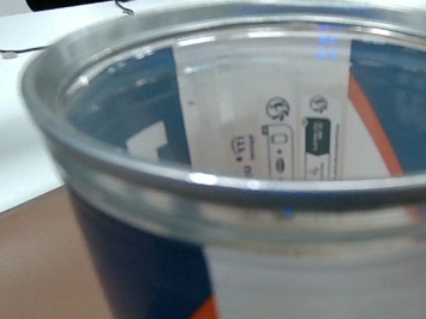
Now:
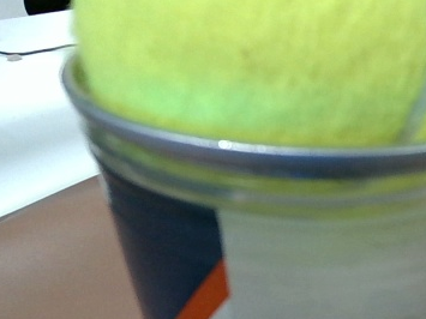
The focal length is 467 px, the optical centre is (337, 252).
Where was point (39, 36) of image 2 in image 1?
[34, 34]
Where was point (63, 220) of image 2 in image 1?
[56, 218]
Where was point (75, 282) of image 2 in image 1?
[67, 281]
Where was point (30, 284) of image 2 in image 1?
[22, 283]
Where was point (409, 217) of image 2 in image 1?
moved
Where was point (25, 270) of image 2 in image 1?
[18, 269]
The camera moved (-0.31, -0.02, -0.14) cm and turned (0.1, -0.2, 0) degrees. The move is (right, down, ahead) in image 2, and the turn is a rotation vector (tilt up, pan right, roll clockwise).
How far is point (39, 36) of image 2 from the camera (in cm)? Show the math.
Match in image 1: (34, 34)
Lens distortion: small
Corrected for the turn = (34, 34) rotated by (-0.1, 0.2, 0) degrees = (37, 35)
Disparity in x = 37 - 39 = -2 px, too small to triangulate
Depth ~ 81.0 cm
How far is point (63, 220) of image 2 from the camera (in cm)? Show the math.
Match in image 1: (56, 218)
Lens distortion: small
Corrected for the turn = (56, 218) rotated by (-0.1, 0.2, 0) degrees = (58, 219)
Disparity in x = 58 - 63 = -5 px, too small to triangulate
Depth ~ 38.2 cm
